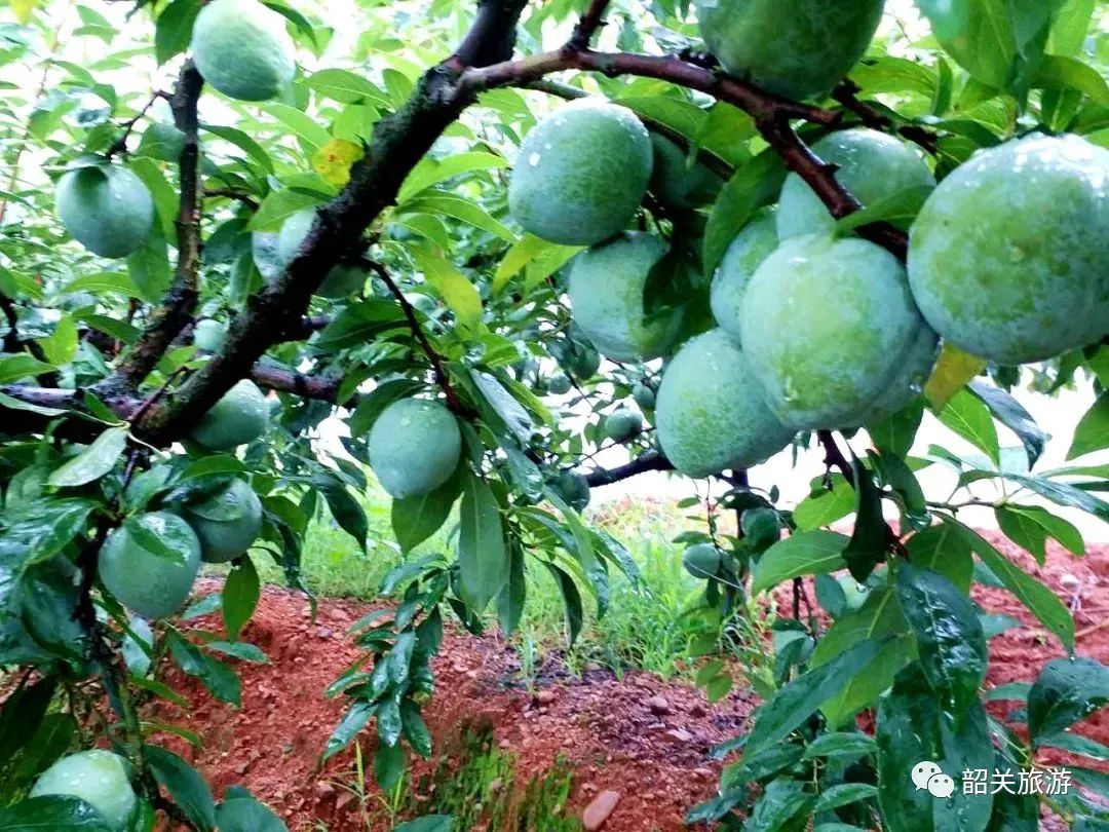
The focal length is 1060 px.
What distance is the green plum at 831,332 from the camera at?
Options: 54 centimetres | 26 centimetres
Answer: 26 centimetres
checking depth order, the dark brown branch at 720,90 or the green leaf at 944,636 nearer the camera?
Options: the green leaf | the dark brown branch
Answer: the dark brown branch
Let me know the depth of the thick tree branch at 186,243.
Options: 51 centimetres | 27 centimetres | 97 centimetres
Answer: 51 centimetres
